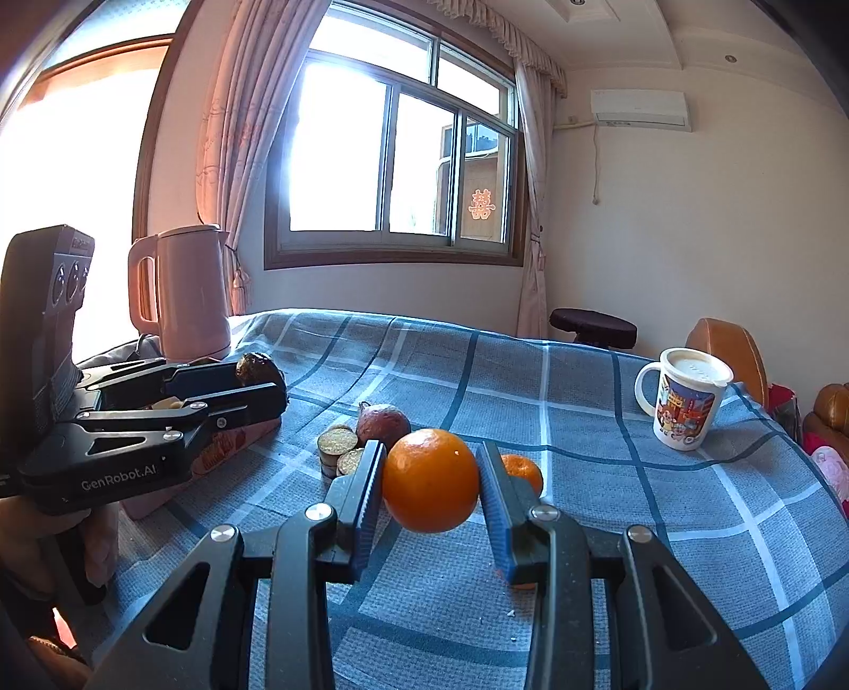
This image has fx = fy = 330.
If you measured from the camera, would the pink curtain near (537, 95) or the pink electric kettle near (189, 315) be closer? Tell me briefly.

The pink electric kettle is closer.

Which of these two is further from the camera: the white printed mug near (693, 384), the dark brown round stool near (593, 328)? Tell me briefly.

Farther: the dark brown round stool

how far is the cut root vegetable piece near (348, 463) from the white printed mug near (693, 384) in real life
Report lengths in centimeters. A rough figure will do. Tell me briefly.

I get 34 centimeters.

